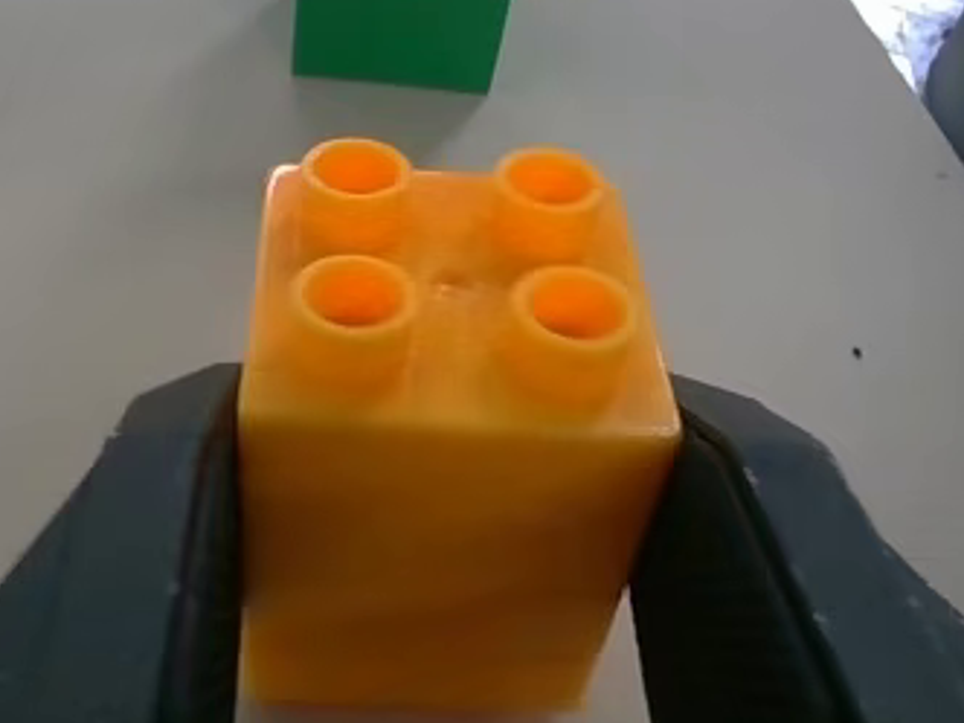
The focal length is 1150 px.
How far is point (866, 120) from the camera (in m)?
0.179
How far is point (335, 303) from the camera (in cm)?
8.7
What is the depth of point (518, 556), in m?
0.092
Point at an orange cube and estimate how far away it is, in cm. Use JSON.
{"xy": [460, 428], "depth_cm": 8.3}
